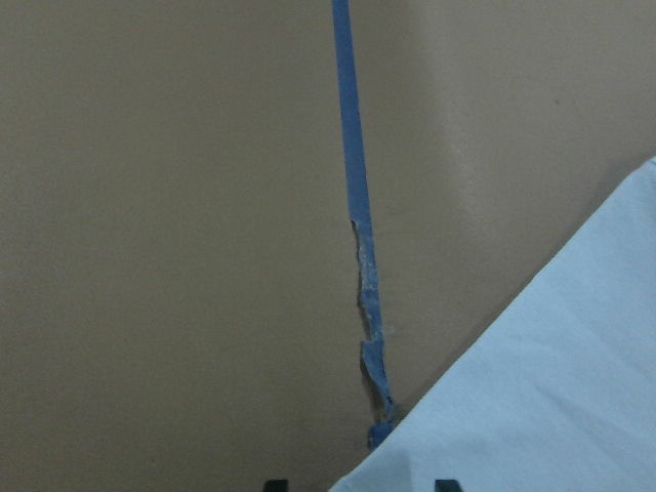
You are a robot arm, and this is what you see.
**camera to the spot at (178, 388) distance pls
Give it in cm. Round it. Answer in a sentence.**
Judging by eye, the spot at (178, 388) is 18 centimetres from the camera.

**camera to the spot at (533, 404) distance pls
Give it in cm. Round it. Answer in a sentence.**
Judging by eye, the spot at (533, 404) is 19 centimetres from the camera.

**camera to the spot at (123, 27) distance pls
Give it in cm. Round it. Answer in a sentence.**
Judging by eye, the spot at (123, 27) is 27 centimetres from the camera.

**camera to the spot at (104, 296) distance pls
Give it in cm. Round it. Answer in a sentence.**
Judging by eye, the spot at (104, 296) is 19 centimetres from the camera.

